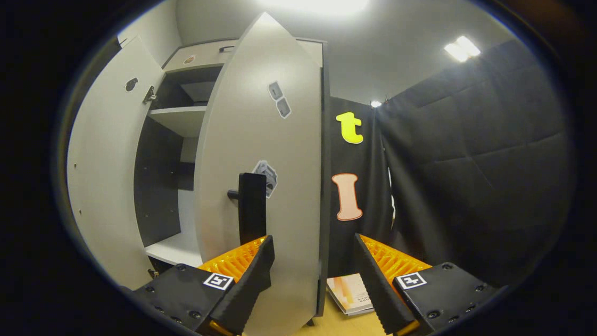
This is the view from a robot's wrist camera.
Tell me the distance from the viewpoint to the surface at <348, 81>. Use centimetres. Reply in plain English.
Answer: Seen from the camera, the surface at <348, 81> lies at a depth of 110.8 centimetres.
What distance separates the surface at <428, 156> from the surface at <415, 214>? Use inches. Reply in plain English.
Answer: Straight-line distance, the surface at <428, 156> to the surface at <415, 214>: 14.4 inches.
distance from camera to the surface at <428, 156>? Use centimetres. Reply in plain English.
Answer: The camera is separated from the surface at <428, 156> by 68.9 centimetres.
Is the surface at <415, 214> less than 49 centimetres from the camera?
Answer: no
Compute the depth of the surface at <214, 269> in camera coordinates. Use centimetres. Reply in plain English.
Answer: The surface at <214, 269> sits 8.2 centimetres from the camera.
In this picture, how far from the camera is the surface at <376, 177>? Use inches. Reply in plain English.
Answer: Looking through the camera, the surface at <376, 177> is about 38.2 inches away.
